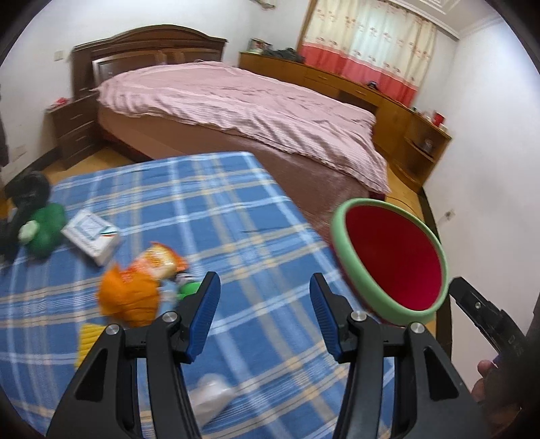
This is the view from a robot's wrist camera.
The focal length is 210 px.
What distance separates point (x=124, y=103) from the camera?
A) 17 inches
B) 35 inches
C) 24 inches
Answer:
B
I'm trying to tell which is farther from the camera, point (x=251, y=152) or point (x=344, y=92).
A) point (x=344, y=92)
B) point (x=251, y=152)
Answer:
A
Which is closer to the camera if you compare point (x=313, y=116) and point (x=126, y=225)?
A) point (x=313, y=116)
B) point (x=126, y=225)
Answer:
B
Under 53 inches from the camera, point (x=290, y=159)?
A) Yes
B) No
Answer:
A
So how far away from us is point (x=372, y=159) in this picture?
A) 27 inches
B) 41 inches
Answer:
A
